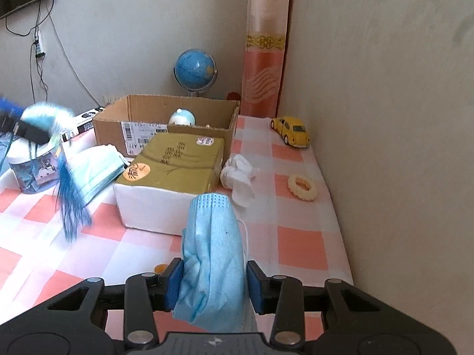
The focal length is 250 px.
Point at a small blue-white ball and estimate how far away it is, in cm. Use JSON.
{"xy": [182, 117], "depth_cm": 41.3}
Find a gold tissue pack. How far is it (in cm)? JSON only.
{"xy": [173, 175], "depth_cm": 24.5}
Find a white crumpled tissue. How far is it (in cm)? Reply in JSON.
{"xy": [239, 179], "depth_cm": 29.2}
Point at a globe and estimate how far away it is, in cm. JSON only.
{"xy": [195, 68], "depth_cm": 102.6}
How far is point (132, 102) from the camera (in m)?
0.457
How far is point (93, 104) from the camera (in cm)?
136.2
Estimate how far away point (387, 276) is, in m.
0.180
